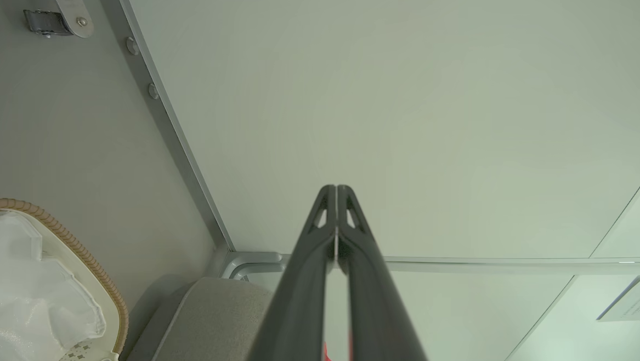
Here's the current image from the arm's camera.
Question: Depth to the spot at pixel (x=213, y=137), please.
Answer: 66.0 cm

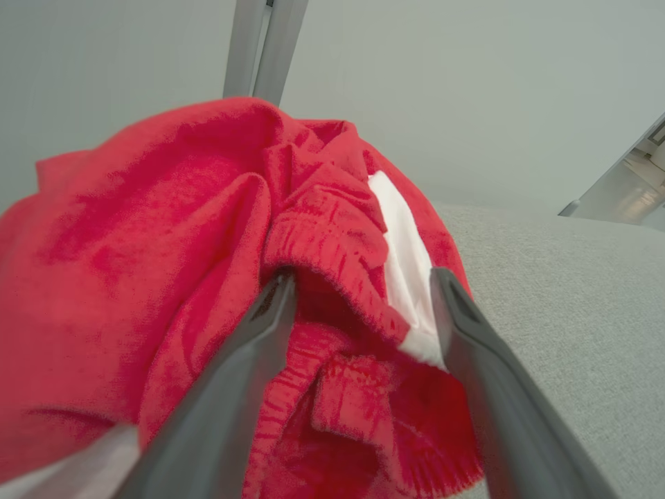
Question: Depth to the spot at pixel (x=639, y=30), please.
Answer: 57.9 cm

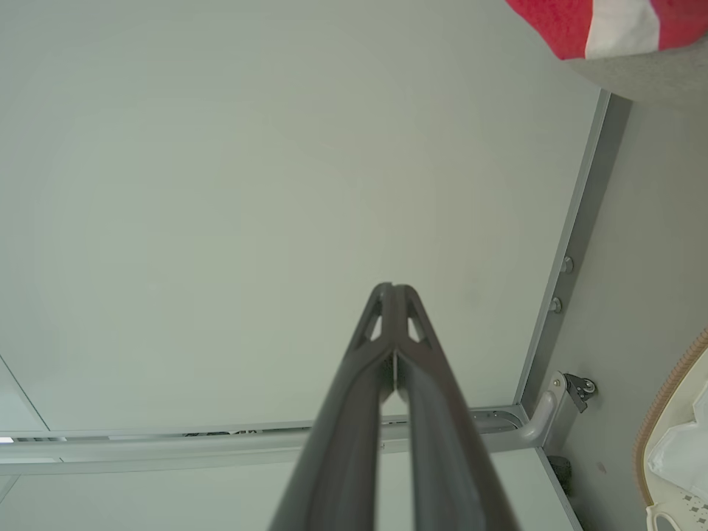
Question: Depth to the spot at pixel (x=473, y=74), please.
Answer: 54.9 cm

